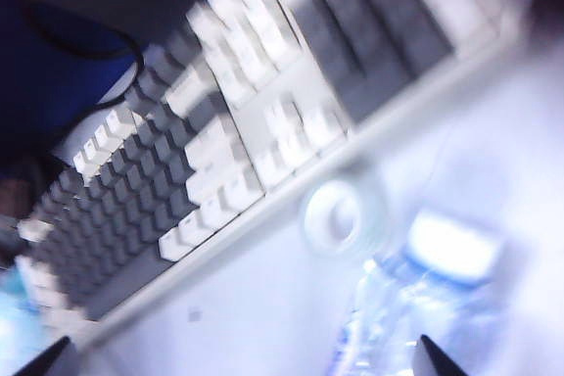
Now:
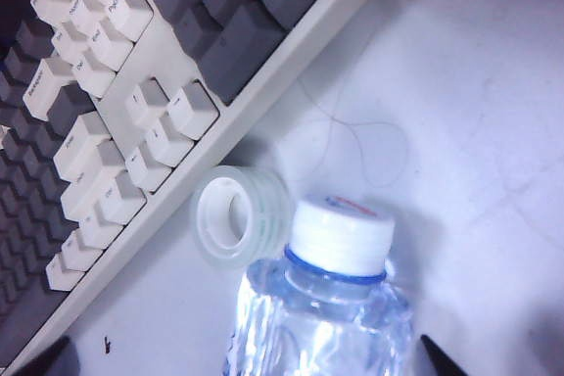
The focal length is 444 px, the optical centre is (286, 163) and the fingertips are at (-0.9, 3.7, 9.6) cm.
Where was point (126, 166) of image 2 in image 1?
[253, 164]
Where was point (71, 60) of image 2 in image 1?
[220, 74]
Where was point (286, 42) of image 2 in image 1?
[418, 95]
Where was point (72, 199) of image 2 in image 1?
[198, 184]
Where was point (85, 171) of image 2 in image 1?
[214, 163]
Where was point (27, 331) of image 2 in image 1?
[125, 292]
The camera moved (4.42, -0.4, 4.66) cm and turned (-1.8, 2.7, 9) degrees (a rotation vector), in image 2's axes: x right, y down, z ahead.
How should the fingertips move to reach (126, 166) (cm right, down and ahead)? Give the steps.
Match in image 1: (253, 164)
Lens distortion: small
Without the rotation = (253, 164) rotated by (1.8, -2.7, -9) degrees = (231, 157)
Disparity in x = 231 − 126 = 105 px
Pixels from centre = 231 − 286 = -55 px
Depth = (focal length × move right − pixels from centre × move ahead) ÷ disparity = (444 × 4.42 − (-55) × 4.66) ÷ 105 = (1962.48 − (-256.3)) ÷ 105 = 2218.78 ÷ 105 = 21.1 cm
Right of the camera = (x − centre x) × depth ÷ focal length = (126 − 286) × 21.1 ÷ 444 = -7.6 cm
Down from the camera = (y − centre y) × depth ÷ focal length = (166 − 163) × 21.1 ÷ 444 = 0.1 cm
From the fingertips = (right, down, depth) − fingertips = (-7.6, 0.1, 21.1) − (-0.9, 3.7, 9.6) = (-6.7, -3.6, 11.5) cm
Between the fingers? no
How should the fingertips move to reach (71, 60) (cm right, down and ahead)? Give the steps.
Match in image 1: (220, 74)
Lens distortion: small
Without the rotation = (220, 74) rotated by (1.8, -2.7, -9) degrees = (184, 72)
Disparity in x = 184 − 71 = 113 px
Pixels from centre = 184 − 286 = -102 px
Depth = (focal length × move right − pixels from centre × move ahead) ÷ disparity = (444 × 4.42 − (-102) × 4.66) ÷ 113 = (1962.48 − (-475.32)) ÷ 113 = 2437.8 ÷ 113 = 21.6 cm
Right of the camera = (x − centre x) × depth ÷ focal length = (71 − 286) × 21.6 ÷ 444 = -10.5 cm
Down from the camera = (y − centre y) × depth ÷ focal length = (60 − 163) × 21.6 ÷ 444 = -5.0 cm
From the fingertips = (right, down, depth) − fingertips = (-10.5, -5.0, 21.6) − (-0.9, 3.7, 9.6) = (-9.6, -8.7, 12.0) cm
Between the fingers? no
